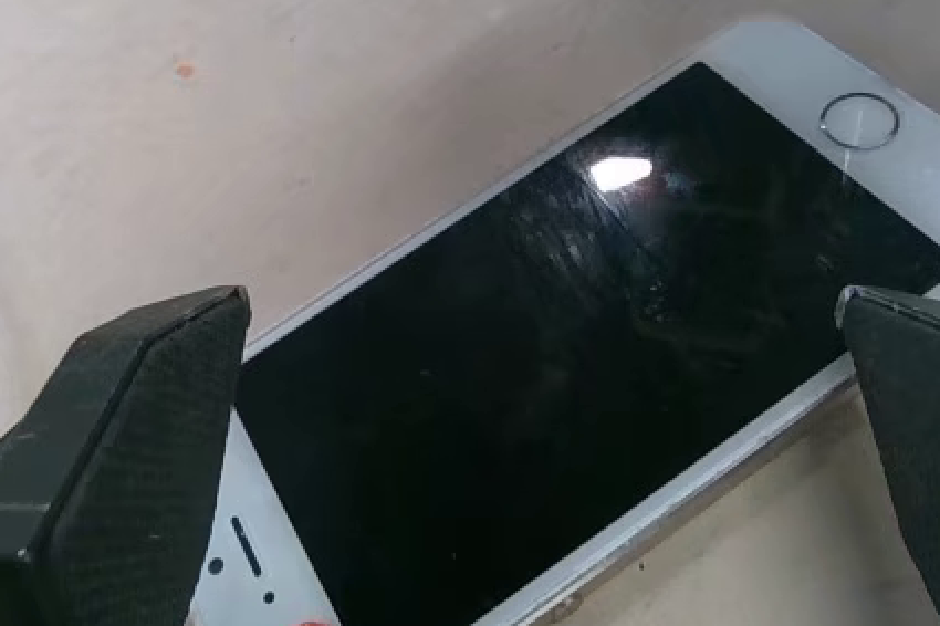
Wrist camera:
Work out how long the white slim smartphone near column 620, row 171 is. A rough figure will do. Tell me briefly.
My estimate is 12 centimeters.
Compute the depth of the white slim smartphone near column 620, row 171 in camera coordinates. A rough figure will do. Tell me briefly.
It's roughly 13 centimeters from the lens.
